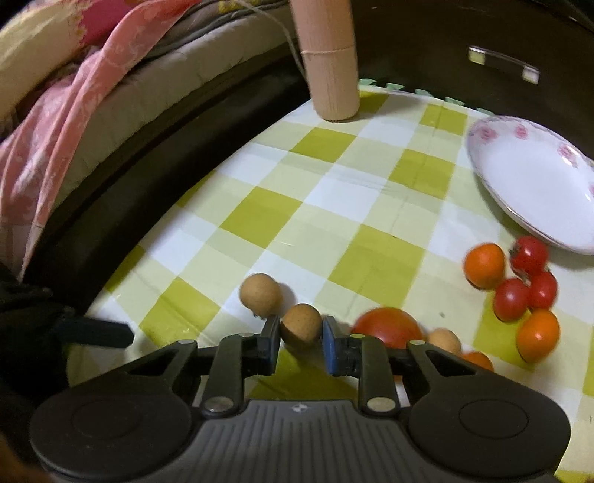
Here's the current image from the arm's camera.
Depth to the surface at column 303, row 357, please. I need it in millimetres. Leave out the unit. 165
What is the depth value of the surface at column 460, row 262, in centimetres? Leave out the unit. 17.9
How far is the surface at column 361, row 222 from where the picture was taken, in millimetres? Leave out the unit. 215
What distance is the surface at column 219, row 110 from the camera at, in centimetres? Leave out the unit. 28.0
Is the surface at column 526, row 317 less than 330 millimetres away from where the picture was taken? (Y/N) Y
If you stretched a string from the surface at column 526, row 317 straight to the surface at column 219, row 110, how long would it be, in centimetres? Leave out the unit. 35.8
